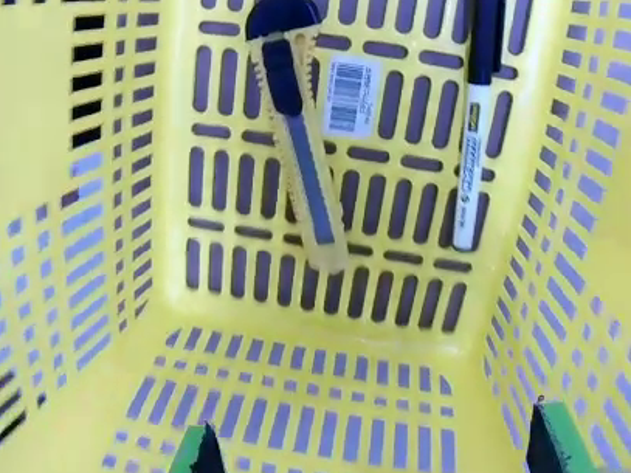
Of the spot at pixel 447,205 and the spot at pixel 484,55, the one nearer the lens is the spot at pixel 484,55.
The spot at pixel 217,348 sits deeper in the scene than the spot at pixel 599,143, by 108 mm.
The spot at pixel 484,55 and the spot at pixel 217,348 sit about 209 mm from each other.
